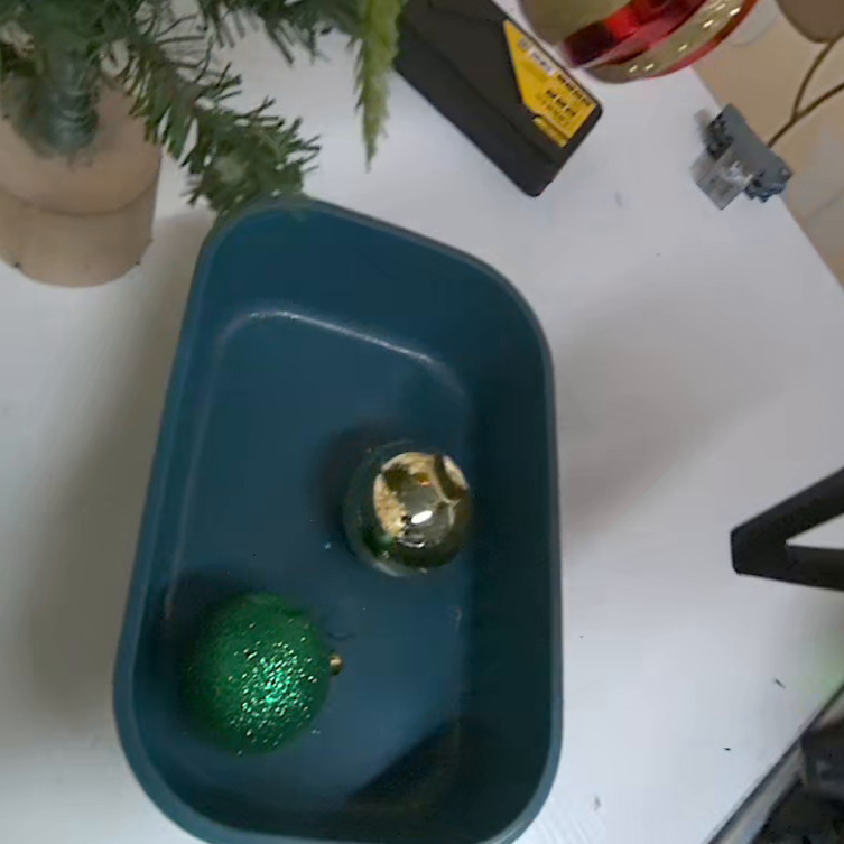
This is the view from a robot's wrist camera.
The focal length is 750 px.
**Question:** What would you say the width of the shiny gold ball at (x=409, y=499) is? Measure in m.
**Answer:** Close to 0.055 m.

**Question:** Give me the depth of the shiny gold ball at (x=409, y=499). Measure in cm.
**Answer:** Maybe 31.6 cm.

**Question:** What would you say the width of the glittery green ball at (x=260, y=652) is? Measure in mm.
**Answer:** Probably around 51 mm.

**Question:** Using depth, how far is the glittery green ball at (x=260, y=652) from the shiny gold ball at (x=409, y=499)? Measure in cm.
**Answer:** Straight line: 9.0 cm.

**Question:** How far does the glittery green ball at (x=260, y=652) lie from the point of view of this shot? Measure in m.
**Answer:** It's about 0.265 m away.

